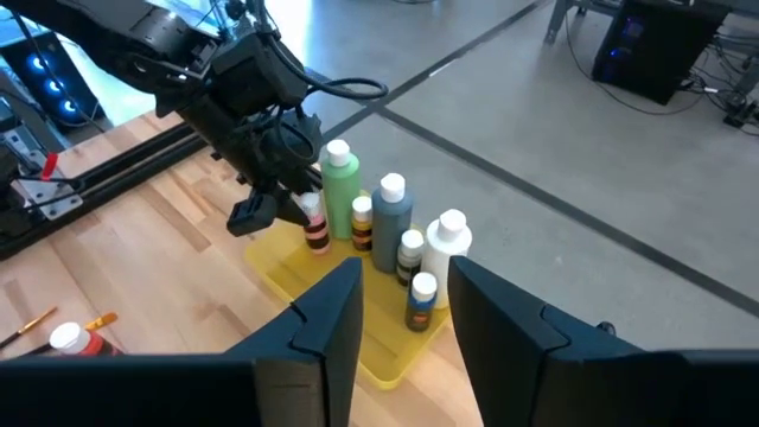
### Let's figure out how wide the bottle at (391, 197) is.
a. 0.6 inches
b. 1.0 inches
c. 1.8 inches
c

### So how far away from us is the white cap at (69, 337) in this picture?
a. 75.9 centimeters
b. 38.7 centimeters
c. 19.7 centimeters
b

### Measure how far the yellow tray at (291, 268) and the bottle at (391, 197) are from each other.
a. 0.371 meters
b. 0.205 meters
b

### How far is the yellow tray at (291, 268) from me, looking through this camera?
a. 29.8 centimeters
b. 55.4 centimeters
b

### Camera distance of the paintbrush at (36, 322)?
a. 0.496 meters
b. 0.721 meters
a

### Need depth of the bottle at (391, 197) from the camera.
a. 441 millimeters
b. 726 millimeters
a

